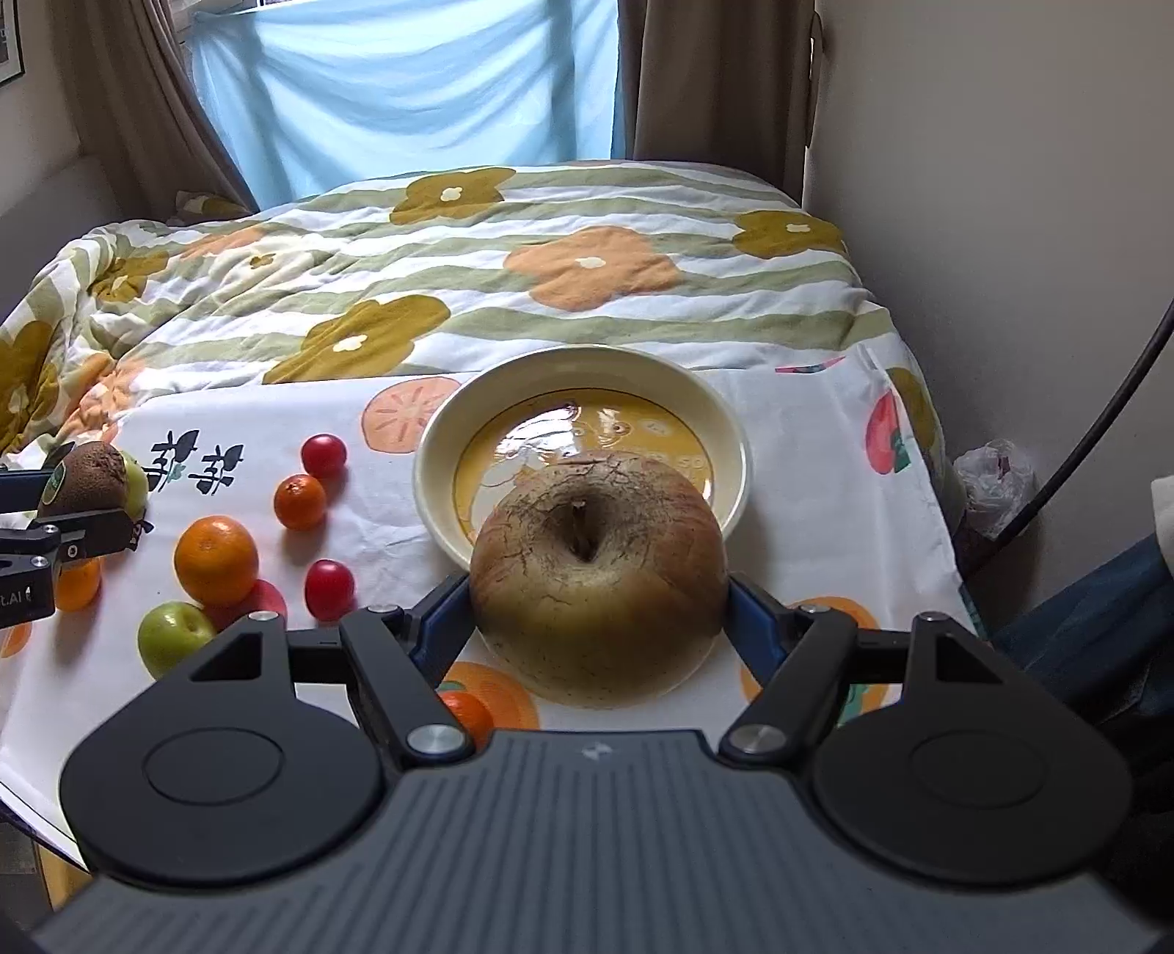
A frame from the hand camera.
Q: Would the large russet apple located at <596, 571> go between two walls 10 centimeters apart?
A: yep
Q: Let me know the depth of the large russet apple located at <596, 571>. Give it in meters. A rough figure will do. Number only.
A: 0.11
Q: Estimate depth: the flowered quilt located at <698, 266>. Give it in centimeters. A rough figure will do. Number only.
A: 88
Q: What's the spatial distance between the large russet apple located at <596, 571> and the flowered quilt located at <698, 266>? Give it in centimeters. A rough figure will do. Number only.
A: 86
